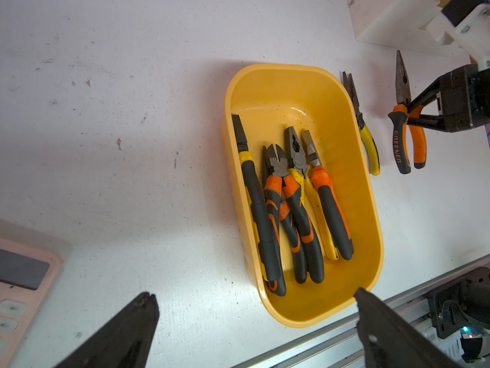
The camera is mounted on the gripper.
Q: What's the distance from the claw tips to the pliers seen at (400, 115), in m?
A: 0.334
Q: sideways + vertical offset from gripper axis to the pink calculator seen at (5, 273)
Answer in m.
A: 0.190 to the left; 0.041 down
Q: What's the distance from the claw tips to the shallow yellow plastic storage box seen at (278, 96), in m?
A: 0.238
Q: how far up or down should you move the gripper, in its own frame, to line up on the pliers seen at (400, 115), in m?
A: 0.034 up
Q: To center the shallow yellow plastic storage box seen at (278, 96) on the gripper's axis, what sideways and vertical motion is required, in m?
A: 0.033 to the right; 0.062 up
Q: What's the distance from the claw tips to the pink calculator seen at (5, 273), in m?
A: 0.201
